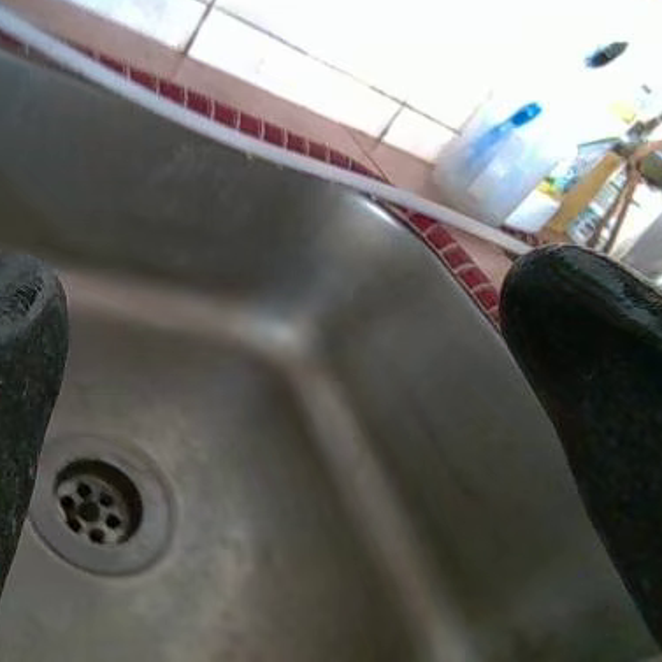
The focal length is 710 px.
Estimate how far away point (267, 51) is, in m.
0.510
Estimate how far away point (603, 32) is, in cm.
45.3
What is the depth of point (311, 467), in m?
0.478
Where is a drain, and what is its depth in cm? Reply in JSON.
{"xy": [102, 503], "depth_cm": 38.1}
